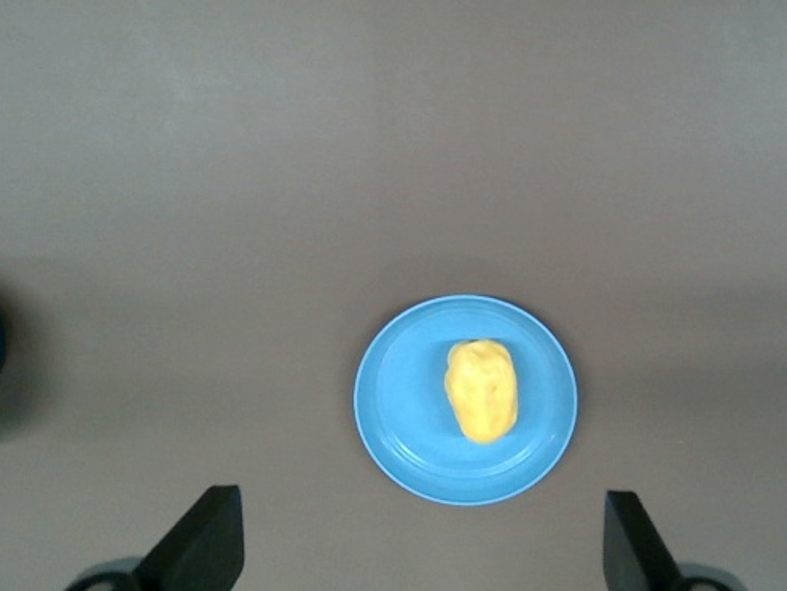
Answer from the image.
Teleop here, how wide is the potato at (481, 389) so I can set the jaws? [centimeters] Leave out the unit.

5.9

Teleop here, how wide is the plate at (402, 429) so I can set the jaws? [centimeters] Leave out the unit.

19.9

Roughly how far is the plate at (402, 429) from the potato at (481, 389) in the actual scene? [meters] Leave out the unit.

0.105

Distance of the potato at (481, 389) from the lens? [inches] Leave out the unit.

20.0

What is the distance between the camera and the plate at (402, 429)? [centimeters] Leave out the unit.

56.8

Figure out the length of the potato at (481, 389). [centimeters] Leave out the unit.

8.9

